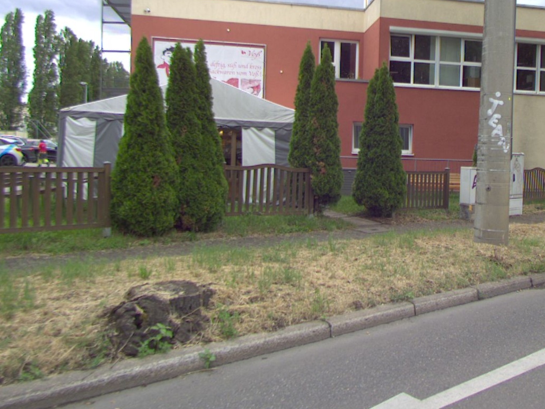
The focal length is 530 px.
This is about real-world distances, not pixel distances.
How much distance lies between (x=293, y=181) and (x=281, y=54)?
36.1 feet

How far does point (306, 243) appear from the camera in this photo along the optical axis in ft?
24.9

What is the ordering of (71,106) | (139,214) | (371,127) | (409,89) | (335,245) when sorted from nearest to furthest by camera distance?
(335,245), (139,214), (371,127), (71,106), (409,89)

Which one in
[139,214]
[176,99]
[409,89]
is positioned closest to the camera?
[139,214]

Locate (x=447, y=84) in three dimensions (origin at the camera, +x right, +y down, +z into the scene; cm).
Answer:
(636, -419, 1833)

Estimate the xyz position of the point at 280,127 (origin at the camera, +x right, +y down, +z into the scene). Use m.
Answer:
(0.21, -1.74, 12.44)

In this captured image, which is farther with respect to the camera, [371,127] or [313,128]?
[371,127]

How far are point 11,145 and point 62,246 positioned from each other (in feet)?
77.8

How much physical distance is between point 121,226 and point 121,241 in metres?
0.52

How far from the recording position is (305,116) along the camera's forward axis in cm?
1076

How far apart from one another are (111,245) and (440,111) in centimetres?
1363

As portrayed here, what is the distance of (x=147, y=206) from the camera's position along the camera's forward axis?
8525 millimetres

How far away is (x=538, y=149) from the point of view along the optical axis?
61.1 feet

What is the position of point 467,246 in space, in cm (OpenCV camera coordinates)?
(286, 62, 749)

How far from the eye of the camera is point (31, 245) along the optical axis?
7.96 m

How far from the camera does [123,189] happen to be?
8585mm

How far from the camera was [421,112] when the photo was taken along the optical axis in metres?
18.2

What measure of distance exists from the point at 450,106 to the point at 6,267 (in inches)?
605

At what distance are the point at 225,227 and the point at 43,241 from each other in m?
2.76

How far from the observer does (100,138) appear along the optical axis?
12245mm

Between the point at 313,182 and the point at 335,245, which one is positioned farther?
the point at 313,182

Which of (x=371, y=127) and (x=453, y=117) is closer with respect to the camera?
(x=371, y=127)

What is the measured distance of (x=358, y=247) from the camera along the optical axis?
7508 millimetres
